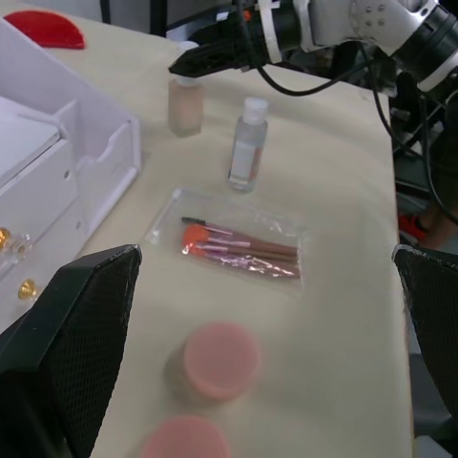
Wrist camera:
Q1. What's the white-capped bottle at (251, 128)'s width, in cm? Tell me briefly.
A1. About 3.1cm across.

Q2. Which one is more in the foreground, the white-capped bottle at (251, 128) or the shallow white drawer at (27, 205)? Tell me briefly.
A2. The shallow white drawer is closer to the camera.

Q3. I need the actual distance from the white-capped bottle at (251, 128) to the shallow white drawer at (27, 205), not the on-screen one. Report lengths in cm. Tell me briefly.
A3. roughly 21.9cm

